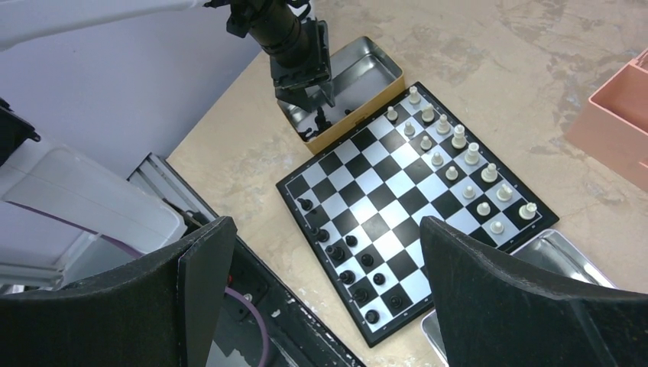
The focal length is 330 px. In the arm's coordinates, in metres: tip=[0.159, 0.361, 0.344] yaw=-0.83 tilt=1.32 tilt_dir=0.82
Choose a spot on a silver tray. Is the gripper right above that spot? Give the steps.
Silver tray: at (547, 251)
Going straight down, the gripper lands at: (408, 294)
Offset right in the image ≈ 0.169 m
Offset up in the image ≈ 0.043 m
Image right, in the arm's axes = (cos(yaw), sin(yaw)) = (cos(-0.83), sin(-0.83)) = (0.675, -0.738)
Image up, in the arm's axes = (-sin(yaw), cos(yaw)) = (0.738, 0.675)
Move = offset right × image right + offset up × image up = 0.169 × (0.675, -0.738) + 0.043 × (0.738, 0.675) = (0.146, -0.096) m
Target = tip + move = (0.159, 0.361) + (0.146, -0.096) = (0.305, 0.265) m
Distance to move = √(0.146² + (-0.096)²) = 0.175 m
Lined up (within 0.02 m)? 0.175 ≥ 0.02, so no
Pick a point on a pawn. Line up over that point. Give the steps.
Pawn: at (392, 115)
Going straight down, the gripper lands at: (408, 294)
Offset right in the image ≈ 0.002 m
Offset up in the image ≈ 0.262 m
Image right, in the arm's axes = (cos(yaw), sin(yaw)) = (cos(-0.83), sin(-0.83)) = (0.675, -0.738)
Image up, in the arm's axes = (-sin(yaw), cos(yaw)) = (0.738, 0.675)
Move = offset right × image right + offset up × image up = 0.002 × (0.675, -0.738) + 0.262 × (0.738, 0.675) = (0.195, 0.175) m
Target = tip + move = (0.159, 0.361) + (0.195, 0.175) = (0.354, 0.536) m
Distance to move = √(0.195² + 0.175²) = 0.262 m
Lined up before moving (within 0.02 m)? 0.262 ≥ 0.02, so no
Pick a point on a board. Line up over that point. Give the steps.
Board: at (372, 183)
Going straight down, the gripper lands at: (408, 294)
Offset right in the image ≈ -0.037 m
Offset up in the image ≈ 0.157 m
Image right, in the arm's axes = (cos(yaw), sin(yaw)) = (cos(-0.83), sin(-0.83)) = (0.675, -0.738)
Image up, in the arm's axes = (-sin(yaw), cos(yaw)) = (0.738, 0.675)
Move = offset right × image right + offset up × image up = -0.037 × (0.675, -0.738) + 0.157 × (0.738, 0.675) = (0.091, 0.133) m
Target = tip + move = (0.159, 0.361) + (0.091, 0.133) = (0.250, 0.494) m
Distance to move = √(0.091² + 0.133²) = 0.161 m
Lined up before moving (within 0.02 m)? 0.161 ≥ 0.02, so no
